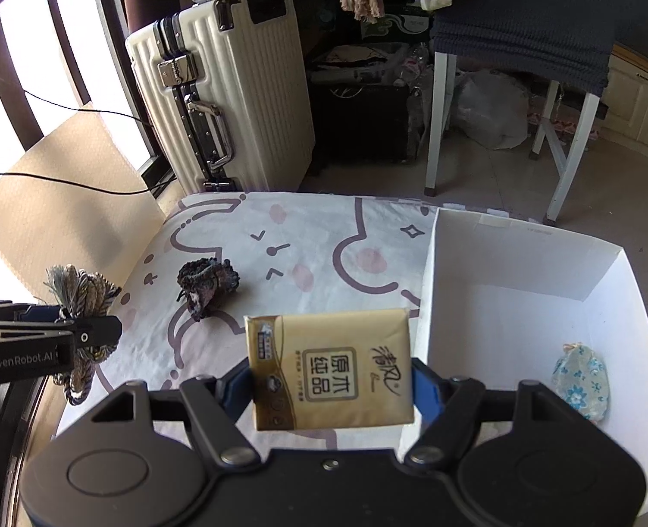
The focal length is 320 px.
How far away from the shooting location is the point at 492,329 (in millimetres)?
349

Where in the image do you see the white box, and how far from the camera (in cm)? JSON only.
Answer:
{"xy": [522, 252], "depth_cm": 33.4}

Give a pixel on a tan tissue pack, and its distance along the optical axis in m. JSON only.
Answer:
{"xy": [330, 369], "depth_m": 0.116}

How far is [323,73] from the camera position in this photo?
0.766m

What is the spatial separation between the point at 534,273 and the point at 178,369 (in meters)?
0.474

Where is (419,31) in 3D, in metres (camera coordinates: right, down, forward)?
(0.338, -0.865, 0.920)

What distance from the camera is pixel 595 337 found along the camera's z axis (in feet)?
0.995

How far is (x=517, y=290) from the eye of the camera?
37.8cm

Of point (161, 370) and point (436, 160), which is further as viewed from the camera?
point (436, 160)

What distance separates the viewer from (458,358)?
0.332 meters

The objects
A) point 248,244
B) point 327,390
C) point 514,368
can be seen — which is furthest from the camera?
point 248,244

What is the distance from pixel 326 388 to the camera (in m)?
0.114

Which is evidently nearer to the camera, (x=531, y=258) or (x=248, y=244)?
(x=531, y=258)

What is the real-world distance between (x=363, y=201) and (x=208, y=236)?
0.268m

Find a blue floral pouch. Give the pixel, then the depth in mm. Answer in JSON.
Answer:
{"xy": [580, 384], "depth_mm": 251}

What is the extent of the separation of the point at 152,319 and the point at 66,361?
34.7 cm

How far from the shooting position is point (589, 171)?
0.827 metres

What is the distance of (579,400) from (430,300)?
0.221 meters

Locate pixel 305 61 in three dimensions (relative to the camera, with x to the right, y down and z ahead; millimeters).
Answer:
(-66, -653, 890)

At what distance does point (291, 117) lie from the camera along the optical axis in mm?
667
